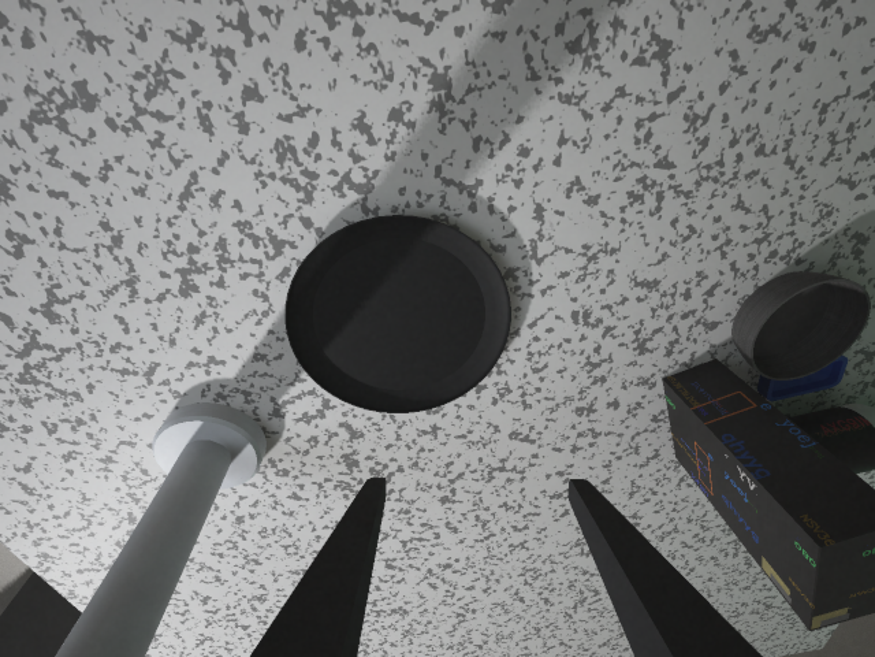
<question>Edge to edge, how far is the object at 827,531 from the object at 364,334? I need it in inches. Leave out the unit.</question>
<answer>6.6</answer>
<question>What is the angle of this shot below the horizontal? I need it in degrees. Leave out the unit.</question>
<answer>60</answer>
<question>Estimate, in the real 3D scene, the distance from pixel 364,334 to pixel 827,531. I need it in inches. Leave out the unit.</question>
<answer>13.0</answer>
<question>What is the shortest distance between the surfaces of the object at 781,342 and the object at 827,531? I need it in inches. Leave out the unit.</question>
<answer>0.5</answer>
